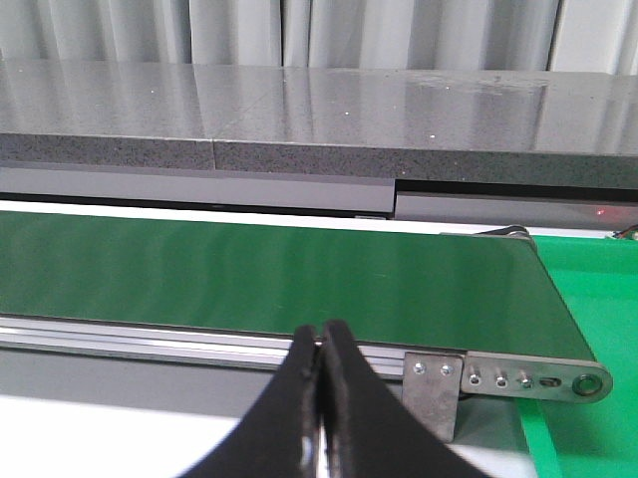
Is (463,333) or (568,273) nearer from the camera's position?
(463,333)

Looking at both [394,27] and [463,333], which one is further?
[394,27]

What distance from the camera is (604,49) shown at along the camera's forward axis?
1.024 metres

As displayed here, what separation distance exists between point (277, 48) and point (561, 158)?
2.437ft

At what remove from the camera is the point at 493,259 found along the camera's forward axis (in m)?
0.391

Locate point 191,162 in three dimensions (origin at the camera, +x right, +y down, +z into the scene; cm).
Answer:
(-15.4, -8.1, 61.3)

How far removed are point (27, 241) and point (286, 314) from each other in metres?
0.242

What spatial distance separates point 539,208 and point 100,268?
492 mm

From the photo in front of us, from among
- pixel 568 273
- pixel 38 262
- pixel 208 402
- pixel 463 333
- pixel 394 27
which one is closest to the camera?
pixel 463 333

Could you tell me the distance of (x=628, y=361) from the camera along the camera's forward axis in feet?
1.271

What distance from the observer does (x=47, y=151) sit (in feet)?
2.066

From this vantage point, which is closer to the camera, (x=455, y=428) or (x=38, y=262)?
(x=455, y=428)

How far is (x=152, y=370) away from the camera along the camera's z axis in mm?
379

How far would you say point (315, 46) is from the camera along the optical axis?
1.096 metres

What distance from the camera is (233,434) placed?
0.072 meters

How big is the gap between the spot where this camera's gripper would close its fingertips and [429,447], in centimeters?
5.2

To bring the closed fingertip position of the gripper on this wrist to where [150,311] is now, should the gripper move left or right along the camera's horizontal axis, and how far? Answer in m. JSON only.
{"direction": "left", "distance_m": 0.113}

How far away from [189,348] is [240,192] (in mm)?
348

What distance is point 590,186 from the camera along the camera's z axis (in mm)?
563

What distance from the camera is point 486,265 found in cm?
38.2

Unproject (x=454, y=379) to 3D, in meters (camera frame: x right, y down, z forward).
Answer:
(0.083, 0.091, 0.295)

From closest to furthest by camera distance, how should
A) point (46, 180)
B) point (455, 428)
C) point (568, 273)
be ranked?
point (455, 428) → point (568, 273) → point (46, 180)

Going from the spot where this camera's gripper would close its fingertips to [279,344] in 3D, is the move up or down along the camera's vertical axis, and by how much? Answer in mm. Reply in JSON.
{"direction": "down", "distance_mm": 40}

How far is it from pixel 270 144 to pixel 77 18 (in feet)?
2.682

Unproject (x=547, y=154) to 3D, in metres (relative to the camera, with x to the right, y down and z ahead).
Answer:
(0.260, -0.082, 0.555)

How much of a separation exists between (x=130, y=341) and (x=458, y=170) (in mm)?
410

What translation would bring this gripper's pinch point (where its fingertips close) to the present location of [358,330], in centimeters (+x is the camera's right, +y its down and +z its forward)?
(2.4, 3.3, 19.3)
